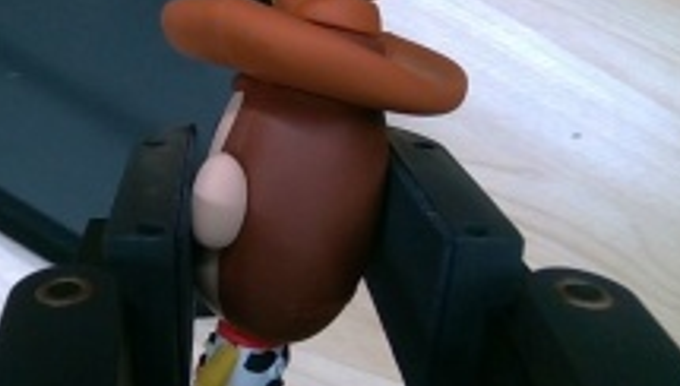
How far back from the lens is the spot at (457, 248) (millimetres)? 77
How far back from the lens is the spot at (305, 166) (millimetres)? 89
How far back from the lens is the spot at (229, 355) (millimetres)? 101
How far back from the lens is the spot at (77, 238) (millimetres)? 297
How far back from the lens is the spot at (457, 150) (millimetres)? 317
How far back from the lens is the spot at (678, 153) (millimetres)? 327
